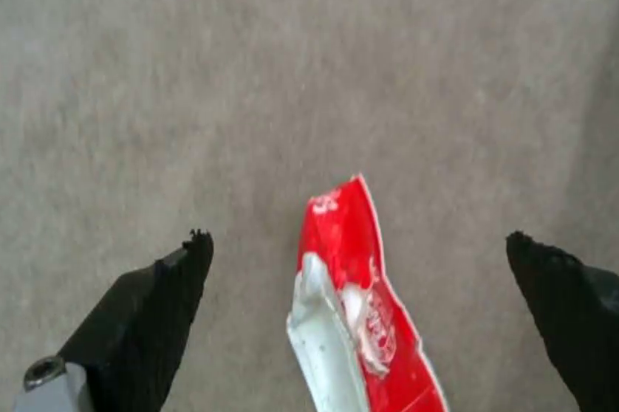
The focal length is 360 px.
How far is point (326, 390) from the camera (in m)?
0.248
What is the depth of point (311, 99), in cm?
31.9
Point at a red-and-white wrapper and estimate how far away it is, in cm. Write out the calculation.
Pixel: (381, 404)
Endpoints: (298, 359), (409, 317)
Size in the image = √((409 - 298)² + (359 - 317)²) = 119 px
Real size ≈ 8.6 cm
Depth = focal length × real size / size in the image = 360 × 8.6 / 119 = 26.0 cm
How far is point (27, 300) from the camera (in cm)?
25.5
